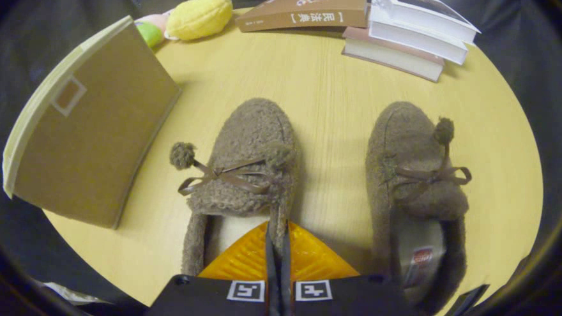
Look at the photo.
What depth would a depth sensor at the camera report for the surface at (302, 3)? In centimeters, please. -> It's roughly 31.6 centimetres from the lens.
When you look at this photo, can you tell me which of the two, the wooden table located at (327, 79) or the yellow plush toy located at (199, 15), is positioned farther away from the camera that took it? -> The yellow plush toy is further away.
Need depth of the brown book located at (308, 12) from the camera. In centimeters, please. -> It's 28.4 centimetres away.
From the camera's point of view, which is nearer: the surface at (218, 272) or the surface at (205, 31)? -> That's the surface at (218, 272).
Hey, which is nearer the camera, the surface at (251, 287) or the surface at (325, 6)? -> Closer: the surface at (251, 287)
I need to know if the surface at (119, 134) is closer than 10 centimetres to the camera. Write 1 for yes and 0 for no. -> 0
Range to the surface at (181, 281)? In centimeters, please. -> It's about 7.0 centimetres away.
